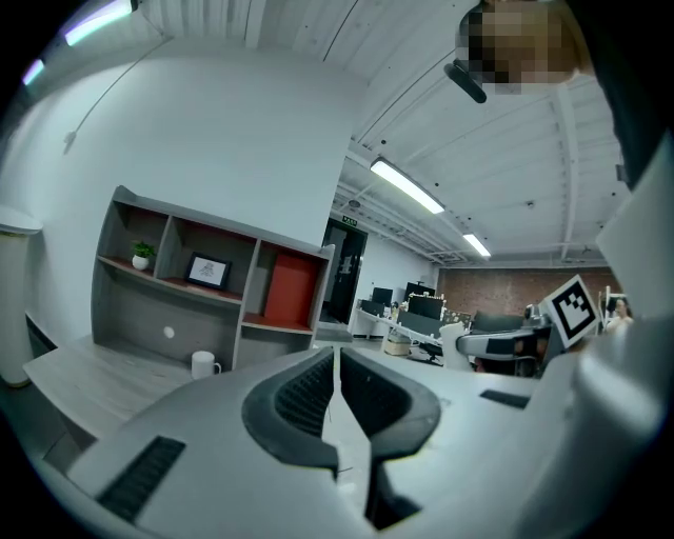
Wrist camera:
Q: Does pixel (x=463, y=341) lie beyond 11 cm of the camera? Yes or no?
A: yes
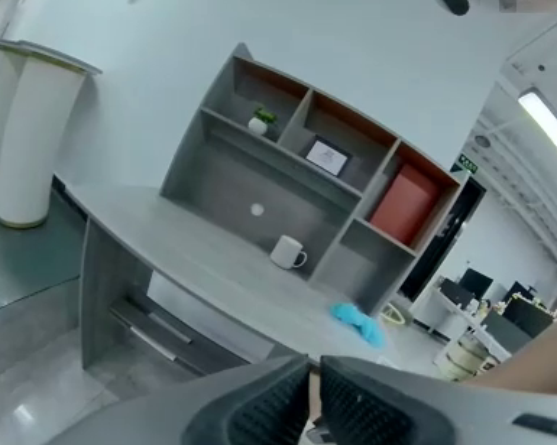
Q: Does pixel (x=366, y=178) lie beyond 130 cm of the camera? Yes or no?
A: no
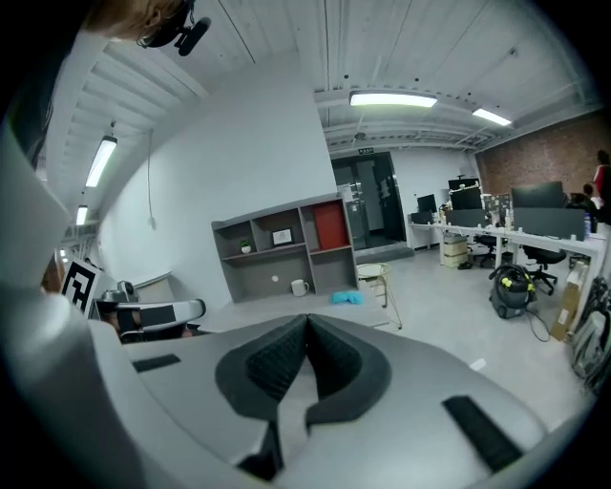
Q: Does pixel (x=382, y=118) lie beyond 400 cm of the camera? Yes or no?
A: no
